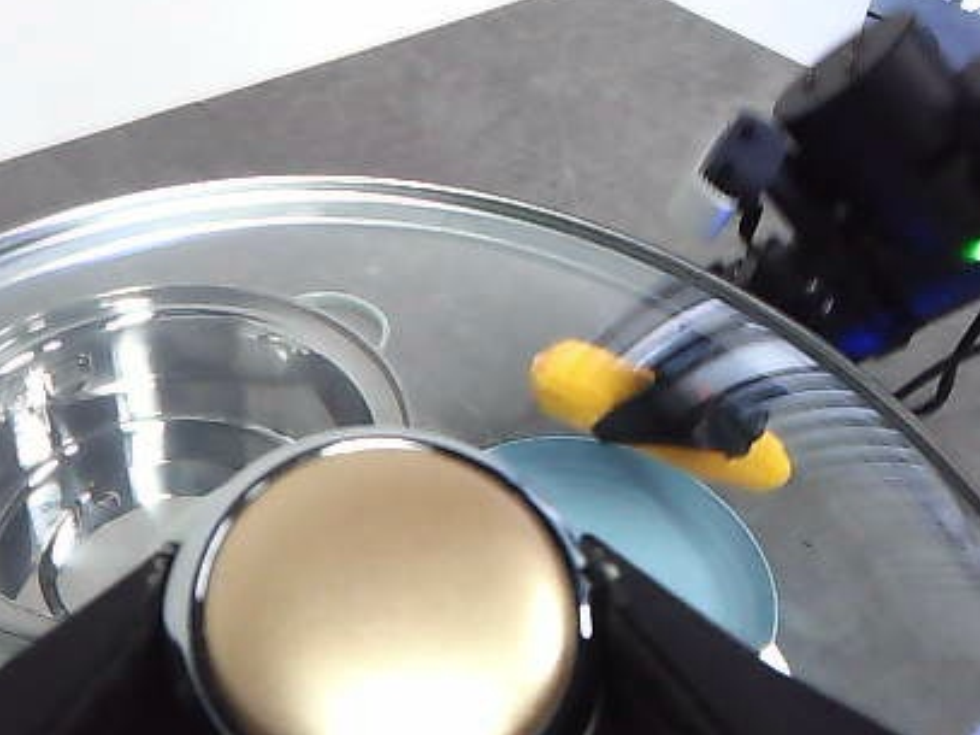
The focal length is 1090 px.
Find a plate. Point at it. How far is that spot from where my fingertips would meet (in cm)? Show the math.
Where the fingertips would meet: pixel (380, 574), depth ≈ 13.3 cm
Plate: pixel (689, 533), depth ≈ 64.2 cm
Ahead = object depth − fingertip depth = 64.2 − 13.3 = 50.9 cm
Right of the fingertips ≈ 18.1 cm
Down from the fingertips ≈ 7.9 cm
Total distance = √(ahead² + right² + down²) = √(50.9² + 18.1² + 7.9²) = 54.6 cm
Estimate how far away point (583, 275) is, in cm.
23.8
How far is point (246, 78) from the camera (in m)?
1.05
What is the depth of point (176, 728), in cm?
10.2
